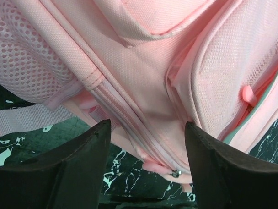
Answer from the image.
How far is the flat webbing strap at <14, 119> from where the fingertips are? 13.5 centimeters
